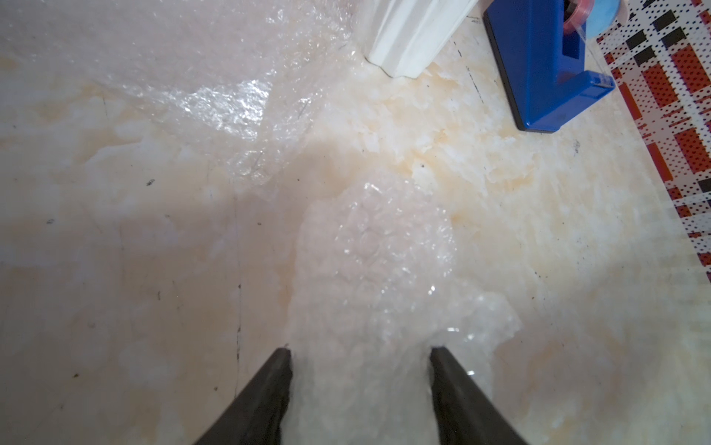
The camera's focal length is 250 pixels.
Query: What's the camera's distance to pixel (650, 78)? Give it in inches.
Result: The depth of pixel (650, 78) is 16.6 inches.
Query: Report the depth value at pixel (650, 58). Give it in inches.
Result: The camera is separated from pixel (650, 58) by 16.5 inches.
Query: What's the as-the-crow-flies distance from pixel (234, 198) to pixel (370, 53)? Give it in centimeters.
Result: In the real scene, pixel (234, 198) and pixel (370, 53) are separated by 15.3 centimeters, point to point.
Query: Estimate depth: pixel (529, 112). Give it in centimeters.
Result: In this image, the depth of pixel (529, 112) is roughly 26.2 centimeters.
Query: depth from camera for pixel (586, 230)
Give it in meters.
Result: From where the picture was taken, pixel (586, 230) is about 0.276 meters away.
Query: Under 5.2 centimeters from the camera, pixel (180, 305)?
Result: No.
